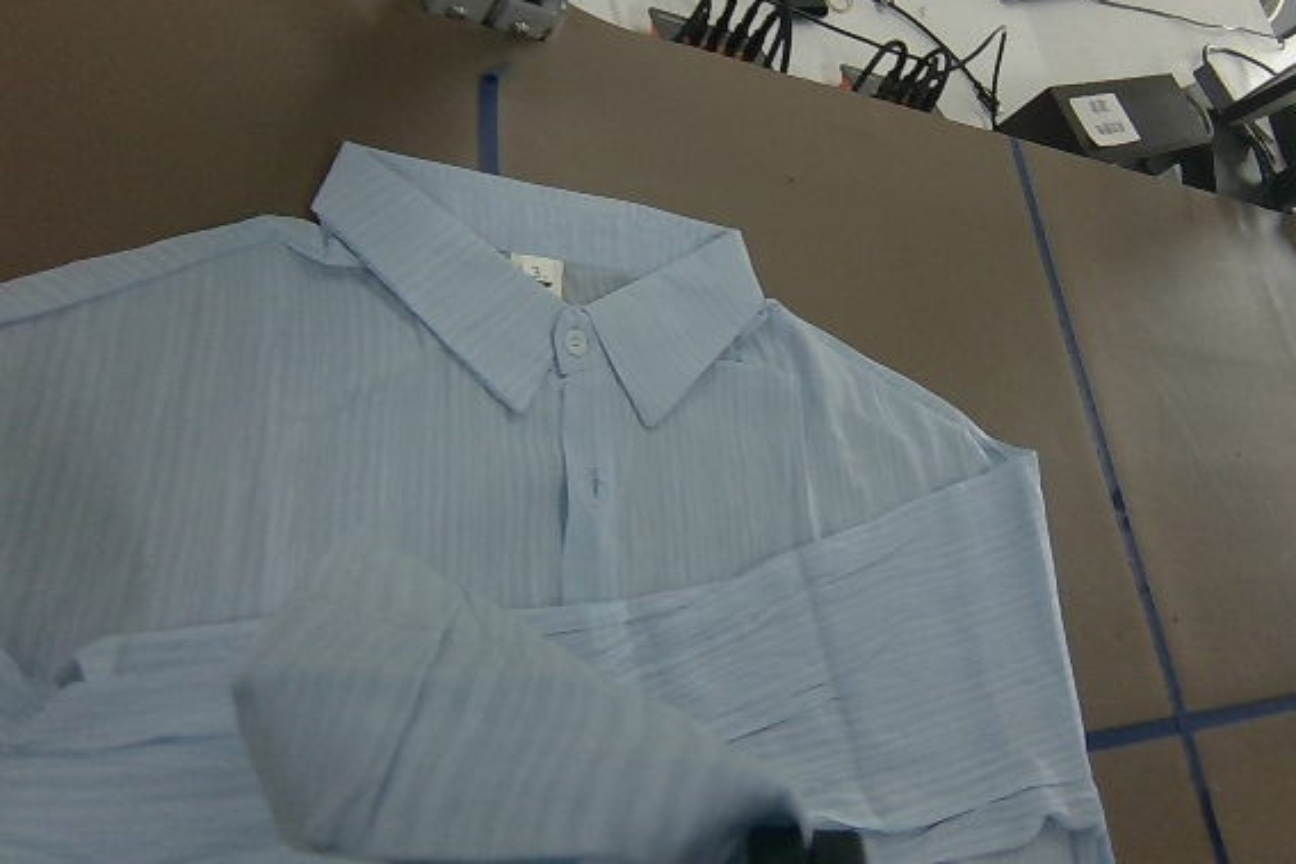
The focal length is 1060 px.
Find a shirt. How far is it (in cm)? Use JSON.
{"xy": [236, 397], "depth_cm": 39.0}
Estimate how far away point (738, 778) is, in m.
0.170
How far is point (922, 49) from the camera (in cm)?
93.4
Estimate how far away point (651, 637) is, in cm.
44.2
